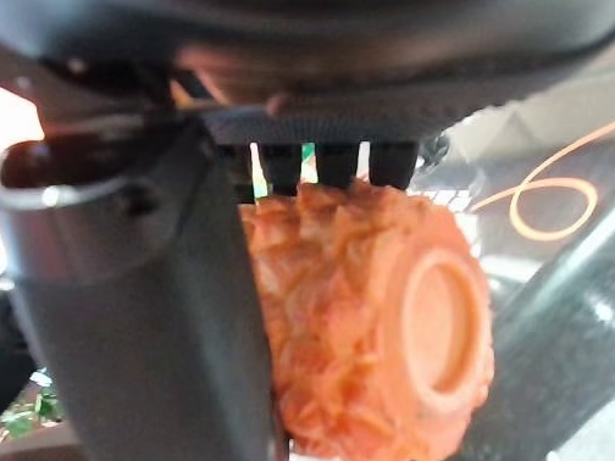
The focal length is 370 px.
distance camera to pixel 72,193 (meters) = 0.041
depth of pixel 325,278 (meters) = 0.079
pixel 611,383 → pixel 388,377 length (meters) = 0.162
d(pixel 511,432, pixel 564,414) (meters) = 0.028
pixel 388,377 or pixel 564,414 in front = pixel 388,377
